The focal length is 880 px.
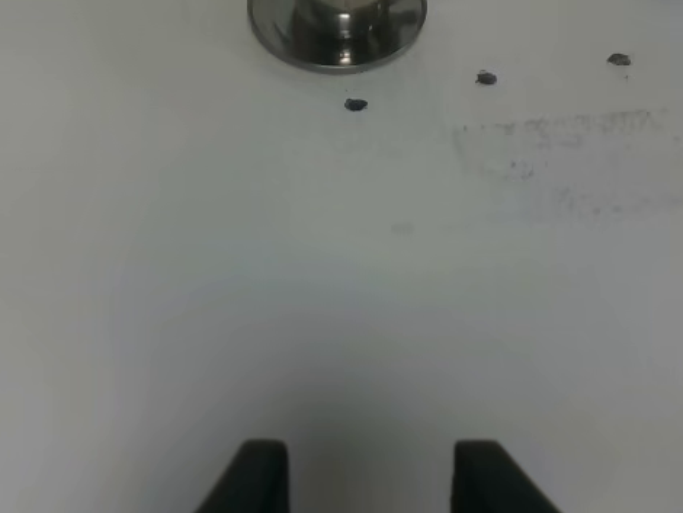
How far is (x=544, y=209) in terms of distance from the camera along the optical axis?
402 mm

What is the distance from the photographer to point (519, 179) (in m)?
0.413

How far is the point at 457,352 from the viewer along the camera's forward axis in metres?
0.358

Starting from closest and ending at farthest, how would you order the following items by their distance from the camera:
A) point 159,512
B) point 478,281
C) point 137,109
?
point 159,512, point 478,281, point 137,109

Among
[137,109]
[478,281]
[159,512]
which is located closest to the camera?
[159,512]

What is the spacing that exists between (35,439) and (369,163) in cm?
19.0

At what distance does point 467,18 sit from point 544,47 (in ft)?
0.147

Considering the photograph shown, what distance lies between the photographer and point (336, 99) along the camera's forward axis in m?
0.442

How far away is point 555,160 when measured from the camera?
0.420m

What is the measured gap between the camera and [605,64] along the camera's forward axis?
45.8cm

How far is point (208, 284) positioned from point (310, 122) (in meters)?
0.104

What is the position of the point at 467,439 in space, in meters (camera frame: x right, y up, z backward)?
(0.048, -0.070, -0.336)

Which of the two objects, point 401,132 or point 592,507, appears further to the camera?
point 401,132

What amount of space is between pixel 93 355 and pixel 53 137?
12.4 centimetres

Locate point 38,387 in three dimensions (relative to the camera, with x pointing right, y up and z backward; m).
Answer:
(-0.118, -0.051, -0.347)

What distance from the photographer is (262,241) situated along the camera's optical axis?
390 mm

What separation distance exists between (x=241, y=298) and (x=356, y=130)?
11.0 cm

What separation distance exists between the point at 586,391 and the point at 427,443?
68mm

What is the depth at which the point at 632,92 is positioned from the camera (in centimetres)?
44.7

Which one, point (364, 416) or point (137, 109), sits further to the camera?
point (137, 109)

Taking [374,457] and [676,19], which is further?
[676,19]

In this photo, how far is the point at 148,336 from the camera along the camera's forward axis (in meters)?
0.361

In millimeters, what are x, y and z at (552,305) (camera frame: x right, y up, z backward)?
(89, -21, -372)
